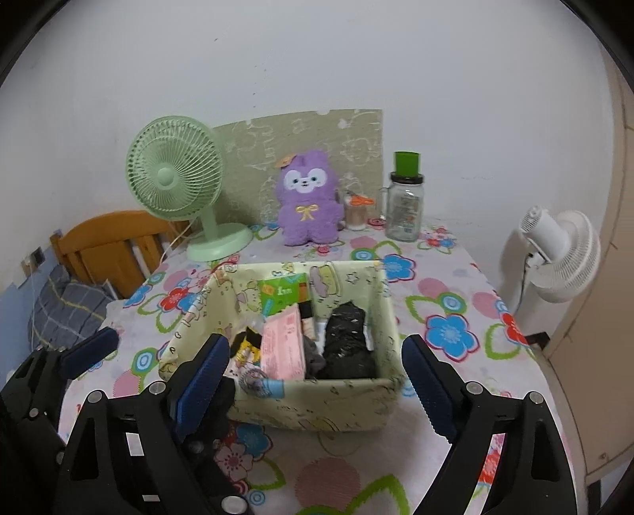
For the purple plush toy to get to the green desk fan, it must be dragged across the image to the left.
Left/right direction to push the yellow cartoon-print box at column 353, row 405 to the green desk fan: left.
For the green desk fan to get to the pink packet, it must be dragged across the image to the right.
toward the yellow cartoon-print box at column 353, row 405, the camera-relative depth direction for the green desk fan: closer
